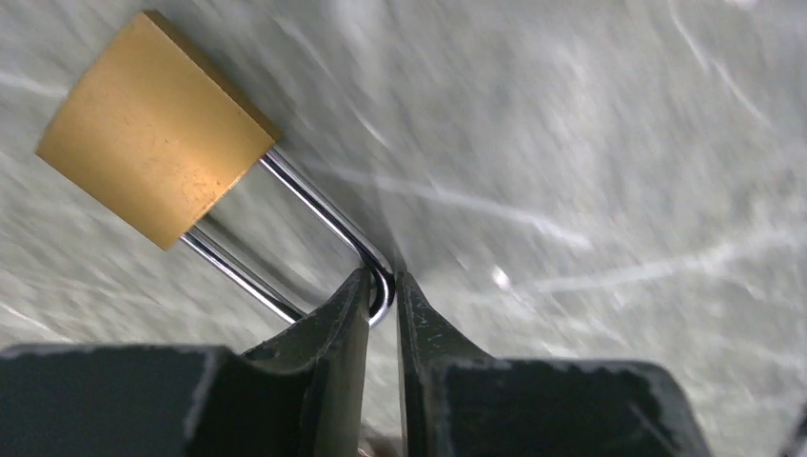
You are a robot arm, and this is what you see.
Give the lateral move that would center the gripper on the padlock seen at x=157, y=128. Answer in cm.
Roughly 6 centimetres to the left.
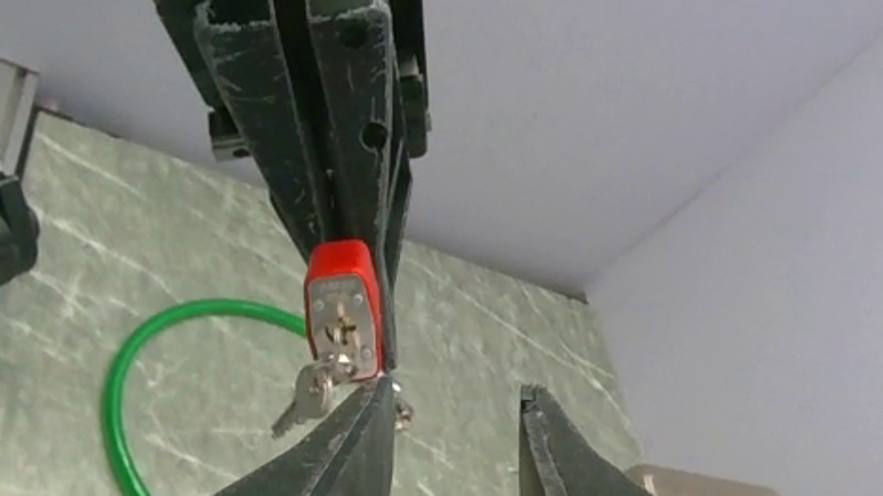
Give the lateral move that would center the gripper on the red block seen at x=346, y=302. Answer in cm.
Roughly 3 centimetres to the left.
